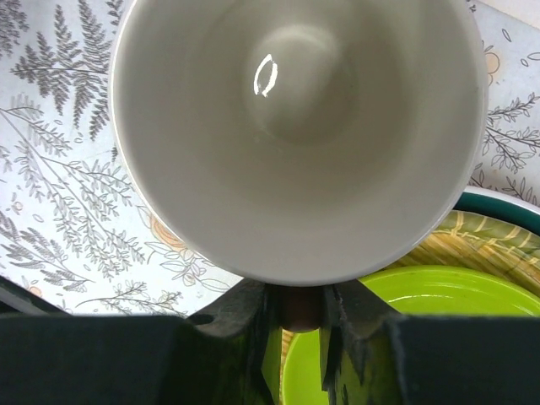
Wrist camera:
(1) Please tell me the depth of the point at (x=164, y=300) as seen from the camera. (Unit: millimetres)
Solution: 255 millimetres
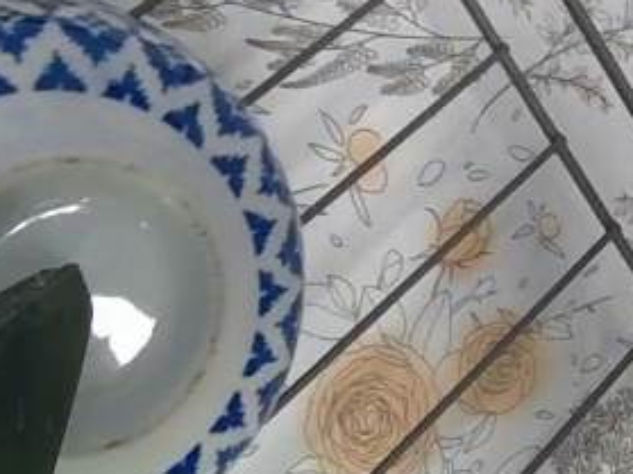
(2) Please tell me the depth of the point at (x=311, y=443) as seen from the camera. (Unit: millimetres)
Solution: 258 millimetres
